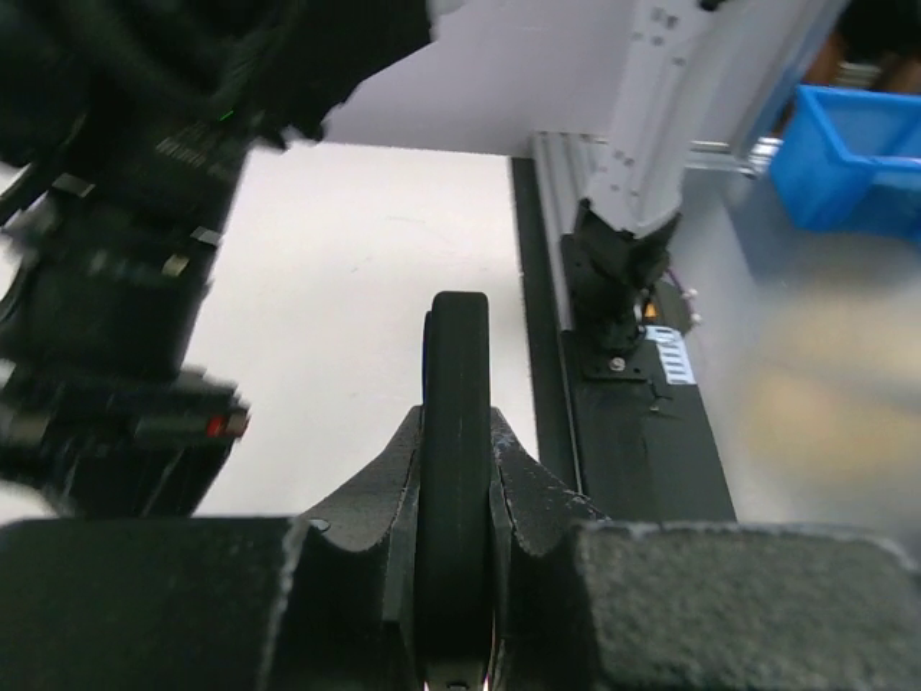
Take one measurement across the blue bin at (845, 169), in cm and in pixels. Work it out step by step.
Actual span ≈ 18.4 cm
Opposite edges: (842, 231), (857, 91)
Span in the image = √((857 - 842)² + (231 - 91)²) = 141 px
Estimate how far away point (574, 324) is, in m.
0.591
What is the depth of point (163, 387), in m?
0.190
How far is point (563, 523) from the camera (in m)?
0.077
